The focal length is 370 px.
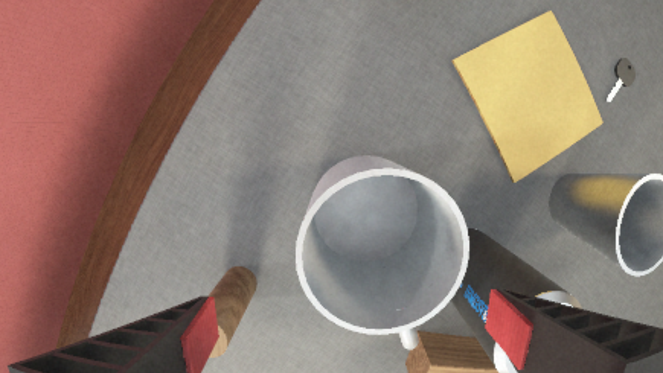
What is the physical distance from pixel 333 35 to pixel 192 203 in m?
0.167

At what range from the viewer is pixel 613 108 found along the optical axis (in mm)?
260

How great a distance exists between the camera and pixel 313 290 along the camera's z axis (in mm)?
176

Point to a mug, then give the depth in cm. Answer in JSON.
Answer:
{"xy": [380, 247], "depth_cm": 27.4}

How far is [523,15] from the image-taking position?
25.2 cm

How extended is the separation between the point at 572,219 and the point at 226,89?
277 millimetres

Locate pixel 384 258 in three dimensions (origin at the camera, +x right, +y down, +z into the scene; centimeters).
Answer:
(4.0, 5.4, 27.5)

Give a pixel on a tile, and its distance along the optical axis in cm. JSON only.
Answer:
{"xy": [529, 93], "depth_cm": 25.6}

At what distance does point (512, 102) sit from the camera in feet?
0.846

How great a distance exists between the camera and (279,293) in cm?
28.4

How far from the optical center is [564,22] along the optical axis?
9.89 inches

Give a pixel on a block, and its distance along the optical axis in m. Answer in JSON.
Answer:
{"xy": [456, 372], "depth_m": 0.237}

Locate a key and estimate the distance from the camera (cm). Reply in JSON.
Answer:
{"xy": [622, 76], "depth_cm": 25.2}

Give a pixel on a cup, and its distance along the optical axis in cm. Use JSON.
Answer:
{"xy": [602, 212], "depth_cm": 19.2}

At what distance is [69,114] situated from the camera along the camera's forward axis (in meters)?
0.562

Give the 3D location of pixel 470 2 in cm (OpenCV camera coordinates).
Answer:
(10.9, -14.5, 25.1)

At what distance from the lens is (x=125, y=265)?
283 mm

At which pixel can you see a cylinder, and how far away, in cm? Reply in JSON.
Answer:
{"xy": [232, 303], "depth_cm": 22.3}
